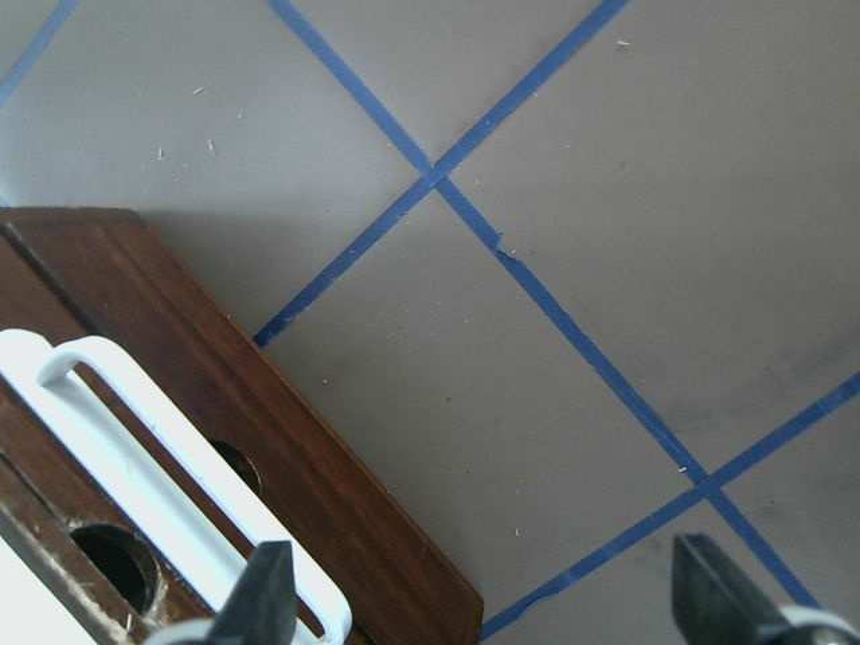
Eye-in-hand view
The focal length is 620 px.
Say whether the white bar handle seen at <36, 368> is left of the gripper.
yep
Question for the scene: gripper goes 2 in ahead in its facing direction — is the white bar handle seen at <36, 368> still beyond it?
yep
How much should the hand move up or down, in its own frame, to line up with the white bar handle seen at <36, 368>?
1.2 in up
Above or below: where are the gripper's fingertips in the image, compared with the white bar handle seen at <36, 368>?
below
